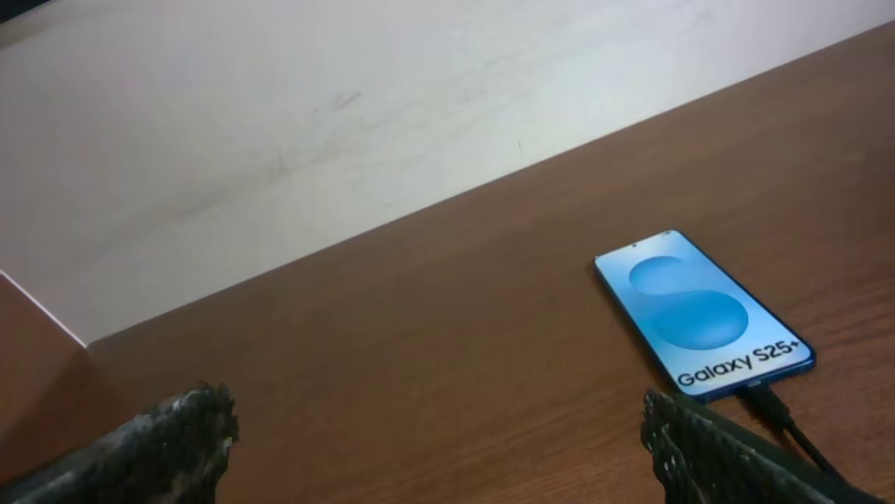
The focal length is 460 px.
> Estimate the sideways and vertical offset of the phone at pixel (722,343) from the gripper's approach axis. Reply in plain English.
Shift 168 mm right and 99 mm down.
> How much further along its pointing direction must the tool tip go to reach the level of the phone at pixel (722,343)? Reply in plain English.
Roughly 153 mm ahead of the tips.
